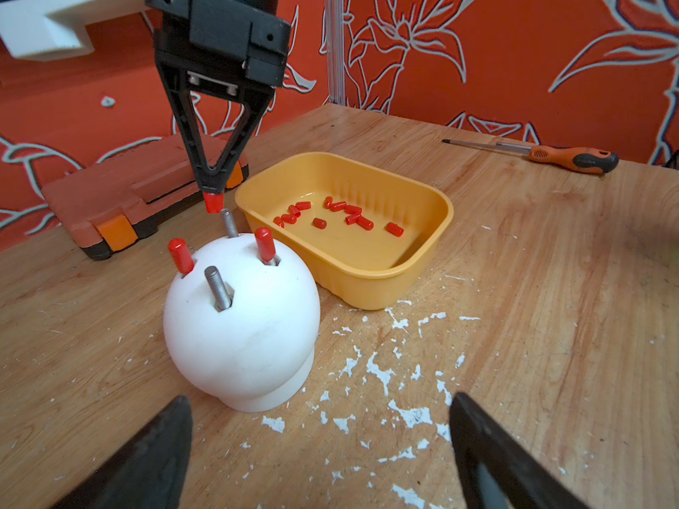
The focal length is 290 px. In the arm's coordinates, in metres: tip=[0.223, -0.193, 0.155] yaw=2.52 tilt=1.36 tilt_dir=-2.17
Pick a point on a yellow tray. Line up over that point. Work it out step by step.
Yellow tray: at (367, 286)
Where the gripper would land: below the image
Offset right in the image ≈ 0.037 m
Offset up in the image ≈ 0.137 m
Image right, in the arm's axes = (cos(yaw), sin(yaw)) = (cos(2.52), sin(2.52)) = (-0.813, 0.582)
Image up, in the arm's axes = (-sin(yaw), cos(yaw)) = (-0.582, -0.813)
Move = offset right × image right + offset up × image up = 0.037 × (-0.813, 0.582) + 0.137 × (-0.582, -0.813) = (-0.110, -0.090) m
Target = tip + move = (0.223, -0.193) + (-0.110, -0.090) = (0.113, -0.283) m
Length of the move = √((-0.110)² + (-0.090)²) = 0.142 m
Lined up already (within 0.02 m)? 0.142 ≥ 0.02, so no
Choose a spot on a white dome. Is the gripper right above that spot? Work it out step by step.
White dome: at (239, 325)
Where the gripper would land: below the image
Offset right in the image ≈ -0.051 m
Offset up in the image ≈ 0.064 m
Image right, in the arm's axes = (cos(yaw), sin(yaw)) = (cos(2.52), sin(2.52)) = (-0.813, 0.582)
Image up, in the arm's axes = (-sin(yaw), cos(yaw)) = (-0.582, -0.813)
Move = offset right × image right + offset up × image up = -0.051 × (-0.813, 0.582) + 0.064 × (-0.582, -0.813) = (0.004, -0.082) m
Target = tip + move = (0.223, -0.193) + (0.004, -0.082) = (0.227, -0.275) m
Length of the move = √(0.004² + (-0.082)²) = 0.082 m
Lined up (within 0.02 m)? 0.082 ≥ 0.02, so no
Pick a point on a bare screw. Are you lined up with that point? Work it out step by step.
Bare screw: at (229, 222)
Where the gripper would land: below the image
Offset right in the image ≈ -0.066 m
Offset up in the image ≈ 0.130 m
Image right, in the arm's axes = (cos(yaw), sin(yaw)) = (cos(2.52), sin(2.52)) = (-0.813, 0.582)
Image up, in the arm's axes = (-sin(yaw), cos(yaw)) = (-0.582, -0.813)
Move = offset right × image right + offset up × image up = -0.066 × (-0.813, 0.582) + 0.130 × (-0.582, -0.813) = (-0.022, -0.144) m
Target = tip + move = (0.223, -0.193) + (-0.022, -0.144) = (0.201, -0.337) m
Length of the move = √((-0.022)² + (-0.144)²) = 0.146 m
Lined up (within 0.02 m)? 0.146 ≥ 0.02, so no
